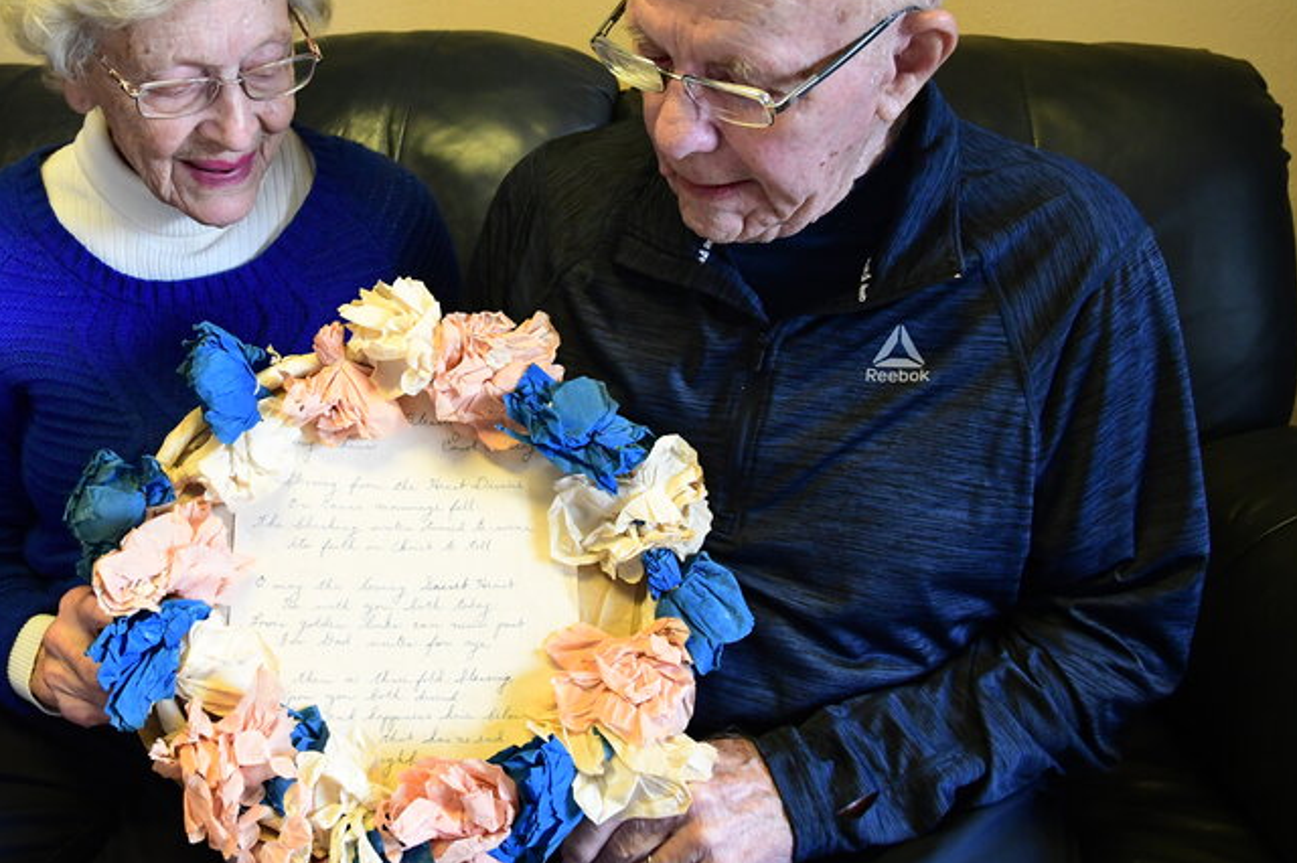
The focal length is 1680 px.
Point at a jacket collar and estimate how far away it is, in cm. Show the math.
Location: (890, 260)
Opposite edges: (615, 260), (955, 199)
Span in pixels = √((955 − 615)² + (260 − 199)²) = 345 px
True span ≈ 18.3 cm
Depth = focal length × true span ÷ span in pixels = 1680 × 18.3 ÷ 345 = 89.1 cm
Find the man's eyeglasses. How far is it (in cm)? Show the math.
Location: (718, 92)
Opposite edges: (596, 55), (917, 7)
Span in pixels = √((917 − 596)² + (55 − 7)²) = 325 px
True span ≈ 16.1 cm
Depth = focal length × true span ÷ span in pixels = 1680 × 16.1 ÷ 325 = 83.2 cm
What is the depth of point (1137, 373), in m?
0.875
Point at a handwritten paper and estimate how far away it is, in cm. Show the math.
Location: (412, 590)
Opposite edges: (298, 468), (525, 740)
Span in pixels = √((525 − 298)² + (740 − 468)²) = 354 px
True span ≈ 17.9 cm
Depth = focal length × true span ÷ span in pixels = 1680 × 17.9 ÷ 354 = 84.9 cm
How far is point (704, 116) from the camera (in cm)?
84.4
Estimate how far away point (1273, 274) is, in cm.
116.3
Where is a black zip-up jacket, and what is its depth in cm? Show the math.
Location: (900, 462)
Opposite edges: (639, 122), (1113, 736)
Span in pixels = √((1113 − 639)² + (736 − 122)²) = 776 px
True span ≈ 41.2 cm
Depth = focal length × true span ÷ span in pixels = 1680 × 41.2 ÷ 776 = 89.2 cm
